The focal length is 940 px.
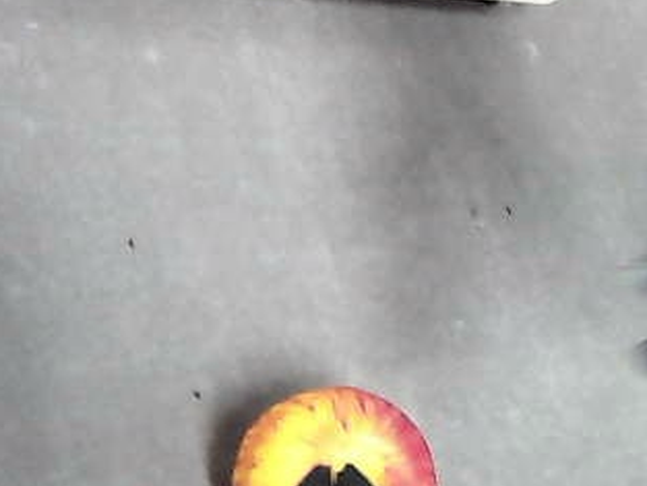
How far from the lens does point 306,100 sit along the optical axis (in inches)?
19.41

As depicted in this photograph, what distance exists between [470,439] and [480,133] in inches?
7.36

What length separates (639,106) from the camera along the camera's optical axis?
617 millimetres

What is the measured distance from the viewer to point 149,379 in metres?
0.381

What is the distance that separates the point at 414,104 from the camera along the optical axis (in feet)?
1.727

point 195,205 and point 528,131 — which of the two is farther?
point 528,131

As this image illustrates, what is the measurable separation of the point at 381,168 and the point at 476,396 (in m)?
0.128

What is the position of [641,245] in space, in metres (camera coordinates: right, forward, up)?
(0.188, 0.554, -0.001)

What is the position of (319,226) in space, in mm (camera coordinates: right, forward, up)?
(-2, 456, 8)

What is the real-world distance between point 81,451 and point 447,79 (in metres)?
0.307

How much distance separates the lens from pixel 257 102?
0.478 meters

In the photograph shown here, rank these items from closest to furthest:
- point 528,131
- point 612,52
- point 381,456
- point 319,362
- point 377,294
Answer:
point 381,456 < point 319,362 < point 377,294 < point 528,131 < point 612,52

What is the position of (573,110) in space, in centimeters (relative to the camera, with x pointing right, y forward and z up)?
(15.4, 58.5, 8.1)

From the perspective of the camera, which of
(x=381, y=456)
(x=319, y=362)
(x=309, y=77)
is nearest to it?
(x=381, y=456)

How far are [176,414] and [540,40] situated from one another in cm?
35.8

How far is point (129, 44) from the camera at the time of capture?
0.460 m

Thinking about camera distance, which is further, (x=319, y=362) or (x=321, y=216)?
(x=321, y=216)

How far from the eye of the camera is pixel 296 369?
41.3cm

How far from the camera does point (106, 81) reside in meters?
0.444

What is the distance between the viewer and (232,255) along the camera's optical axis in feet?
1.401

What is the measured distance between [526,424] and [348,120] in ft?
0.595

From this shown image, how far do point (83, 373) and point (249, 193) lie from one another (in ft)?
0.405

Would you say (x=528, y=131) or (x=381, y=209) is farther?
(x=528, y=131)
